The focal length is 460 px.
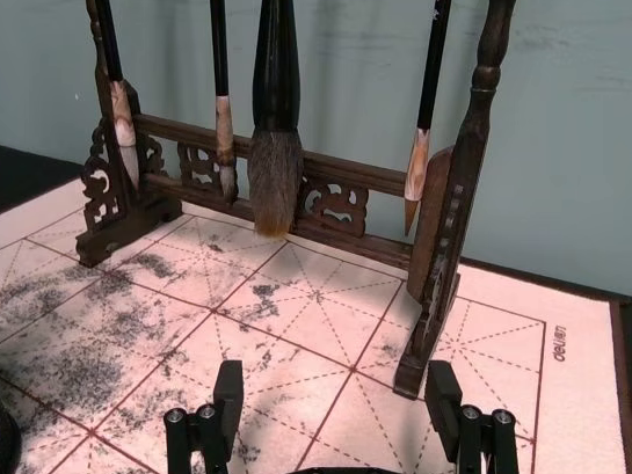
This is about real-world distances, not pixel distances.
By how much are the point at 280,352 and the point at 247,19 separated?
26.0cm

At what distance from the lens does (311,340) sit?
0.282 m

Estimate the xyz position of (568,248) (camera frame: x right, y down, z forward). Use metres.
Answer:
(0.190, 0.009, 0.342)

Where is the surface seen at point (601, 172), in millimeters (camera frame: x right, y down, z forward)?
(196, -45, 311)

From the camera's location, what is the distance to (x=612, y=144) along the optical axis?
0.302 metres

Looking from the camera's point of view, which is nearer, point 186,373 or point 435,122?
point 186,373

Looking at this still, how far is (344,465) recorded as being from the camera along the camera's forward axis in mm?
215

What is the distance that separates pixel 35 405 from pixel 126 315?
0.073 metres

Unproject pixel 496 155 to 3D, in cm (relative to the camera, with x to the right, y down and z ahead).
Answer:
(13.2, -6.0, 33.3)

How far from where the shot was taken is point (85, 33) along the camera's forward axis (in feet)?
1.399

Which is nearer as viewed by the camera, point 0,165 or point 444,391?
point 444,391

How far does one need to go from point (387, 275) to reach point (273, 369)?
0.401 feet

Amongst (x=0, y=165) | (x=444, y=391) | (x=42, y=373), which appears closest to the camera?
(x=444, y=391)

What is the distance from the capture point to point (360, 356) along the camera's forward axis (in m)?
0.272

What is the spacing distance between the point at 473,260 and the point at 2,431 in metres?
0.321

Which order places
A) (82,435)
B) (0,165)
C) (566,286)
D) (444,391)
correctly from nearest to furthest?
(444,391) < (82,435) < (566,286) < (0,165)

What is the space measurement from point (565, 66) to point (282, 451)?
0.288 m

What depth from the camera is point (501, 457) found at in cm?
12.4

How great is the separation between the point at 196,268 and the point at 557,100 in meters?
0.279

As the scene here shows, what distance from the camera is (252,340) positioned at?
28.0 cm

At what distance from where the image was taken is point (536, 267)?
1.168ft

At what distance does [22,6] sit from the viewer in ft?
1.441

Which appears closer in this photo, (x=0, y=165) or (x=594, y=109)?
(x=594, y=109)
